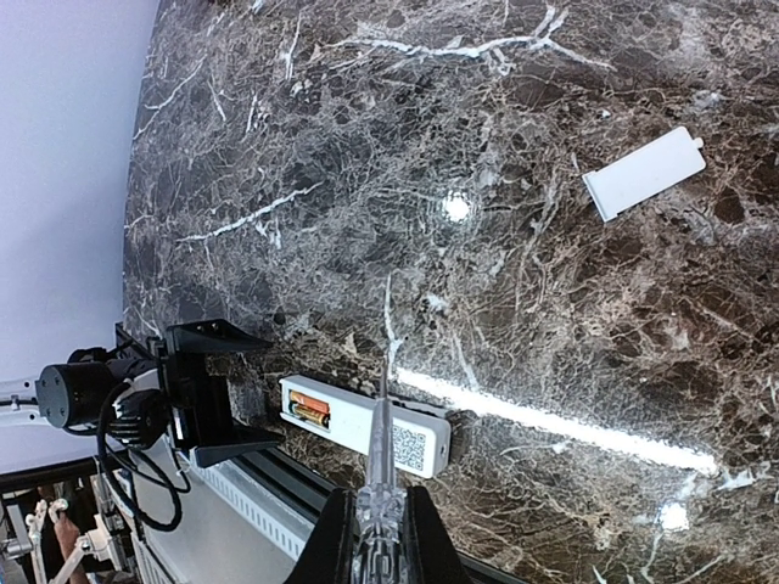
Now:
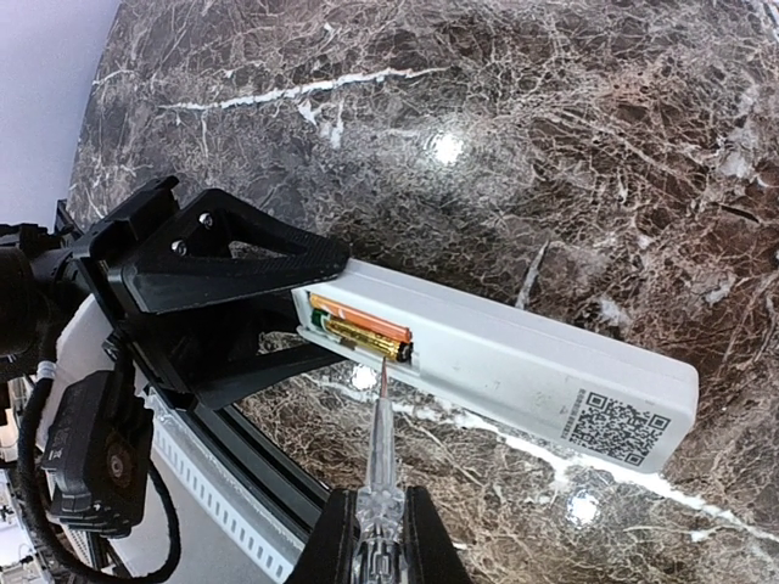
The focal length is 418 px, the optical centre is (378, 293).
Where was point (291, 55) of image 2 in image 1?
[245, 192]
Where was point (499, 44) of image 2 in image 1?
[344, 157]
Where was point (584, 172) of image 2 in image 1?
[400, 221]
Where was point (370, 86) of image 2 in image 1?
[288, 205]
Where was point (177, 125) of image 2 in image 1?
[190, 252]
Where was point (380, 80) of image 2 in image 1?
[292, 199]
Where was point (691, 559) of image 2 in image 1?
[563, 469]
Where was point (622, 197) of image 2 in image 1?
[423, 229]
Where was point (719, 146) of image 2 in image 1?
[473, 171]
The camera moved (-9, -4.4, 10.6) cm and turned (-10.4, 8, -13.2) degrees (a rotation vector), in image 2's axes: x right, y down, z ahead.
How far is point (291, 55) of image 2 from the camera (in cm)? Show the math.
In image 1: (245, 192)
Lens distortion: too large to triangulate
Depth by eye ≈ 23.1 cm
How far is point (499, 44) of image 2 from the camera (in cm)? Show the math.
In image 1: (344, 157)
Lens distortion: too large to triangulate
Depth by eye ≈ 16.3 cm
